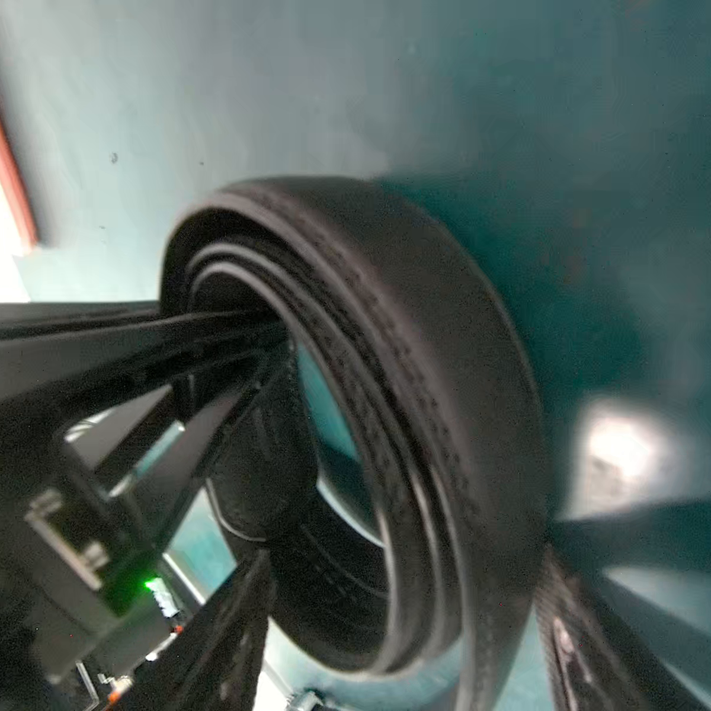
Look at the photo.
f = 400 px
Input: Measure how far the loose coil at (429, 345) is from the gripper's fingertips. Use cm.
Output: 5.9cm
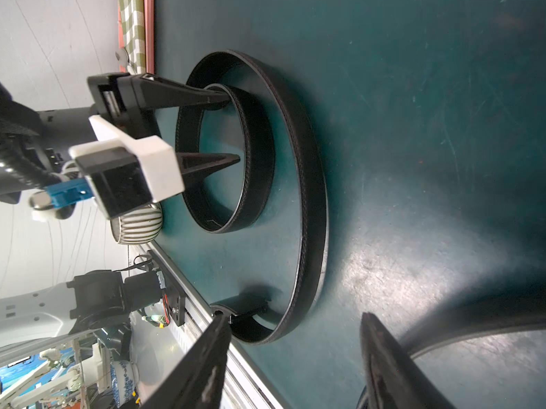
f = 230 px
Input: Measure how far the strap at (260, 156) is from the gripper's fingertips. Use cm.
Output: 16.3cm
